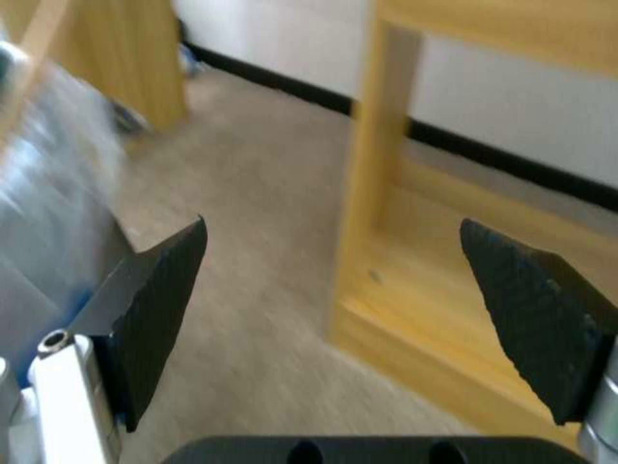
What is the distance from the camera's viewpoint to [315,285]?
625 mm

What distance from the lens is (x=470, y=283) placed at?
0.531 meters

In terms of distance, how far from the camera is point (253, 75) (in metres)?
1.176

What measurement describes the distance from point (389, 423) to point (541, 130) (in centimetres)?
73.9

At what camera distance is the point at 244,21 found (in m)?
1.098

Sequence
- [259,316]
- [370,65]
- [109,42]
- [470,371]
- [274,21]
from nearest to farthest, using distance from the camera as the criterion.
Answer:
1. [370,65]
2. [470,371]
3. [259,316]
4. [109,42]
5. [274,21]

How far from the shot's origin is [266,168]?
83.1 cm

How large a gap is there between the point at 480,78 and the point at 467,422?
0.676 m

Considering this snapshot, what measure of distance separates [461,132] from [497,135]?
0.094 m

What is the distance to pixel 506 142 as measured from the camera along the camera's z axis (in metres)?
0.878

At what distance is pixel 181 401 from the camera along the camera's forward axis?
1.577 ft

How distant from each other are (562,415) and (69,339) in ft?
0.393

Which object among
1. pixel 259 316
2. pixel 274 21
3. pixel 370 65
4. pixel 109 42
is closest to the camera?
pixel 370 65

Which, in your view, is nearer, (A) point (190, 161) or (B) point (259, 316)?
(B) point (259, 316)

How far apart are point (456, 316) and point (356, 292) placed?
0.158 metres

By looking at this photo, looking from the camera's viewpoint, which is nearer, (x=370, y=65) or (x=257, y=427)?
(x=370, y=65)

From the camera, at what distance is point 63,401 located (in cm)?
5.8

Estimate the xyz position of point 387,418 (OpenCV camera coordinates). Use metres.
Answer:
(0.122, 0.218, 0.488)

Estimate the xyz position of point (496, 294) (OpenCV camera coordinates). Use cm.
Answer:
(6.3, 1.6, 10.5)

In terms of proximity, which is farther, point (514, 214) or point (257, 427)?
point (514, 214)

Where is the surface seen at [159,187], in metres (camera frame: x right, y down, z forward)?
(-0.359, -0.083, 0.749)

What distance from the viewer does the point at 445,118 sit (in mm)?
923

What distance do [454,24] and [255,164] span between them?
0.634 metres
